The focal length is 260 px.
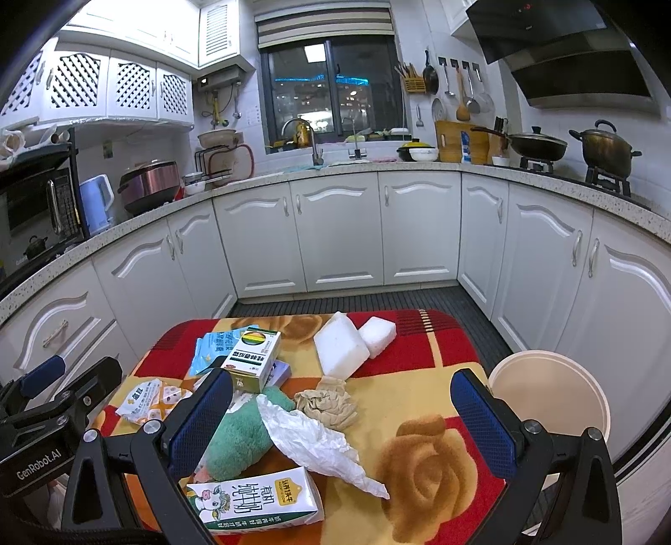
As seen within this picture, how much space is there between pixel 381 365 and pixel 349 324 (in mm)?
72

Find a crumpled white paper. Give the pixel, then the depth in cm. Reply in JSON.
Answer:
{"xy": [315, 439], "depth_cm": 20.4}

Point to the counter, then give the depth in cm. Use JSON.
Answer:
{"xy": [424, 382], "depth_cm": 30.5}

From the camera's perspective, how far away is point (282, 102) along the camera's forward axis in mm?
1539

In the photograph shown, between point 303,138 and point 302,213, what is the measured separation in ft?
2.39

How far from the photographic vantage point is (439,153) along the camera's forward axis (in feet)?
4.24

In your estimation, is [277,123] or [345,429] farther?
[277,123]

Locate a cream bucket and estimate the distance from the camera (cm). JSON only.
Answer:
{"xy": [550, 390], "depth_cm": 37.7}

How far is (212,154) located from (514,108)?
216.6 cm

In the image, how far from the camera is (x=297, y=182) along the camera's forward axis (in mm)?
1236

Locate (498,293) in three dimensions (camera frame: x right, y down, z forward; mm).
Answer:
(725, -19, 1007)

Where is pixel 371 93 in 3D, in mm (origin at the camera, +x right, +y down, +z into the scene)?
(257, -1557, 1507)

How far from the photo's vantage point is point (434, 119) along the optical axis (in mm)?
1396

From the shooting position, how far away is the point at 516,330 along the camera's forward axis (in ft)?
2.84

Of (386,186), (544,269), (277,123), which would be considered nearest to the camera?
(544,269)

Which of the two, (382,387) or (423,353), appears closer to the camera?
(382,387)

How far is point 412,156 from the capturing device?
1287mm

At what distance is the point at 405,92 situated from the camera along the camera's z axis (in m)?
1.38

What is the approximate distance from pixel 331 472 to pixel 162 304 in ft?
3.14

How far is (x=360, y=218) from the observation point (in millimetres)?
1332

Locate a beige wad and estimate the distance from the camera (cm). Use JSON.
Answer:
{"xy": [329, 404], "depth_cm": 25.0}
